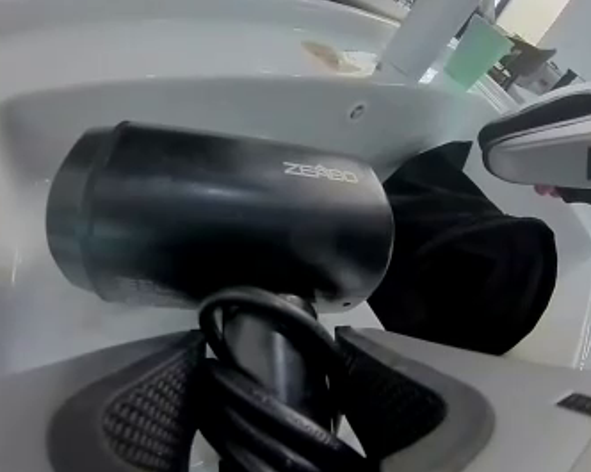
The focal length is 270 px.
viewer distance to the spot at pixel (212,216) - 4 inches
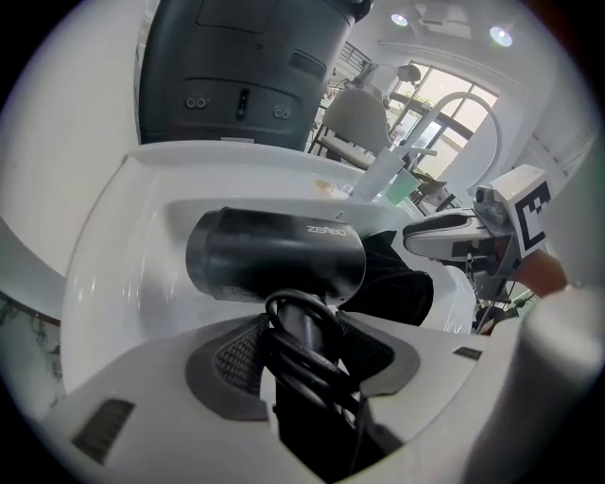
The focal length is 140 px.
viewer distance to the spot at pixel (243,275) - 4 inches
